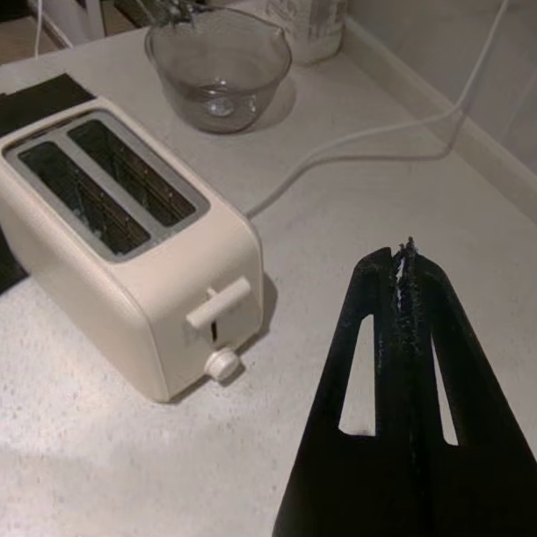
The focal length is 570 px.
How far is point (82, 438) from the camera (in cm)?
48.3
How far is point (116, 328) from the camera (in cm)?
42.0
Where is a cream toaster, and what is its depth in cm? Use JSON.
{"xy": [134, 244], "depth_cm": 40.9}
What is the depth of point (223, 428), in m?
0.512
